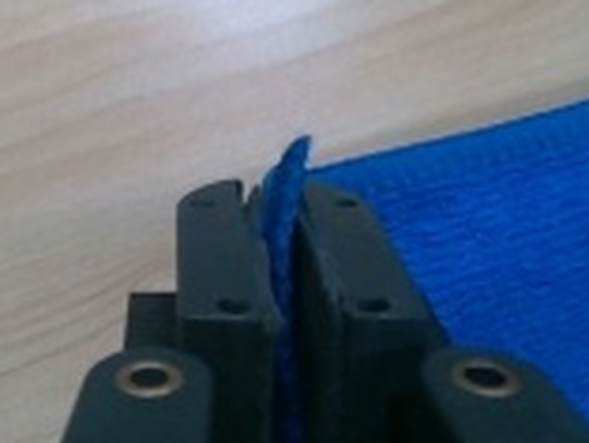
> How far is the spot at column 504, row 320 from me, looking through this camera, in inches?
About 6.9 inches.
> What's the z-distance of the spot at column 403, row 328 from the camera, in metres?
About 0.080 metres.
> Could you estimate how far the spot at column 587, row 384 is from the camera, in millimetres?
About 174 millimetres.
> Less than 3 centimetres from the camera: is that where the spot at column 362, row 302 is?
No.
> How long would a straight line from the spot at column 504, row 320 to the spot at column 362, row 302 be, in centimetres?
About 10.0 centimetres.
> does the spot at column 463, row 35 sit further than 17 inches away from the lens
No.
